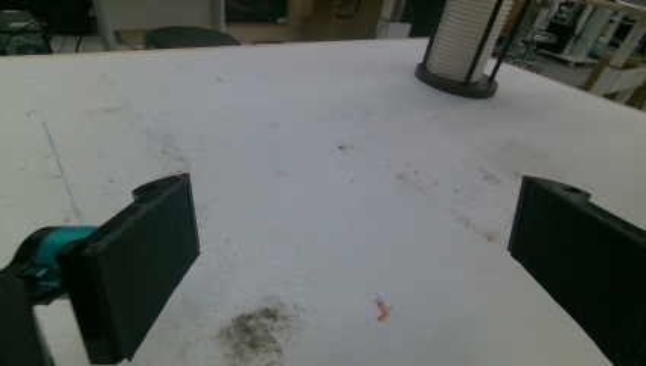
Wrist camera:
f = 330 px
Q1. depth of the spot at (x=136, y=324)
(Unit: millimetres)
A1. 66 mm.

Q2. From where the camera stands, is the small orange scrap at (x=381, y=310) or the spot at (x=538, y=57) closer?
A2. The small orange scrap at (x=381, y=310).

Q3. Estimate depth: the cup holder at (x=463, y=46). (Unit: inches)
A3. 15.3 in.

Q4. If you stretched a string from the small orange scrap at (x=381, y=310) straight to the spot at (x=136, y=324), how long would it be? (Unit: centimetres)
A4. 10.5 cm.

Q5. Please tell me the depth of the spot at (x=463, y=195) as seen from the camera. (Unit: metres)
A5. 0.228 m.

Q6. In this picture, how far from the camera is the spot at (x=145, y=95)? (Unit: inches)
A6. 10.8 in.

